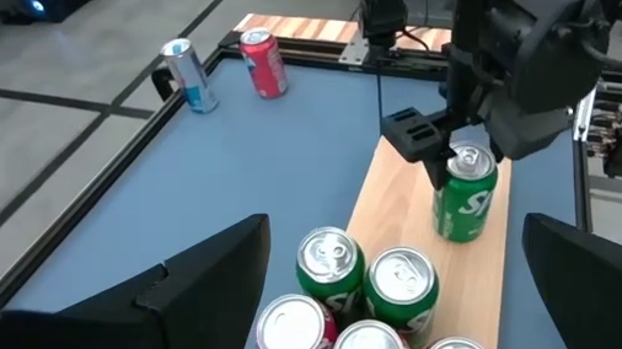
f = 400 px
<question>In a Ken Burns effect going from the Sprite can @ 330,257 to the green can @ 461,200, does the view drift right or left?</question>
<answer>right</answer>
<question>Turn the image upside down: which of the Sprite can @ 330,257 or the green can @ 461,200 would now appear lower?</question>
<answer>the green can</answer>
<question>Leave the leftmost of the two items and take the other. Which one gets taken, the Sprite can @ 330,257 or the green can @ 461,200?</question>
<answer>the green can</answer>
